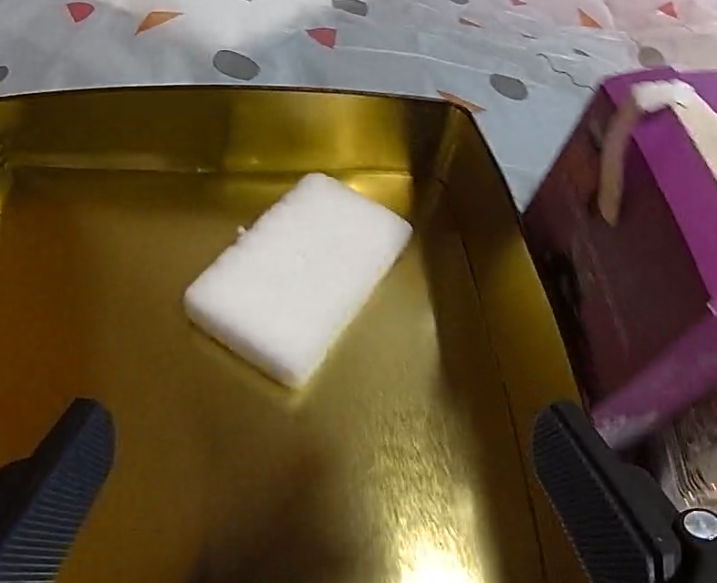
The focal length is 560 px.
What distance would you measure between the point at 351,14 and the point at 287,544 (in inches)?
15.09

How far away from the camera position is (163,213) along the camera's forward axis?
26.3 centimetres

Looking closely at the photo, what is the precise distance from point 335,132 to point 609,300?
16.1cm

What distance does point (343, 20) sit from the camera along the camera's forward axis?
40.0cm

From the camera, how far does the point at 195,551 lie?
17.8cm

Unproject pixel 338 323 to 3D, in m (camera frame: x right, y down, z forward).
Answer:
(-0.008, 0.013, 0.225)

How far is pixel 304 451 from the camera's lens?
208mm

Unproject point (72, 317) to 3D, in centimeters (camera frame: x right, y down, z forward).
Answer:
(-12.4, 1.3, 22.1)

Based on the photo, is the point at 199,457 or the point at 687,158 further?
the point at 199,457

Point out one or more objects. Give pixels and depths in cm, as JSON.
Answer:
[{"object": "purple box", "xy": [692, 247], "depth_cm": 14.1}, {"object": "white sponge block", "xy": [297, 279], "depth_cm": 22.6}]

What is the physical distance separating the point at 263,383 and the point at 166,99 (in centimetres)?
14.2

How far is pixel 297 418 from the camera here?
0.215 m

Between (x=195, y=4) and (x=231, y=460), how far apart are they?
323 millimetres

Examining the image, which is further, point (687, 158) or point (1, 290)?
point (1, 290)

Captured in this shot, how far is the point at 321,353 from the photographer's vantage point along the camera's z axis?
0.719ft

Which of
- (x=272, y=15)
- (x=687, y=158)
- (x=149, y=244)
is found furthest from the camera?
(x=272, y=15)

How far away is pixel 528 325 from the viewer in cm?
21.5

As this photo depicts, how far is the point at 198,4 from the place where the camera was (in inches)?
14.07
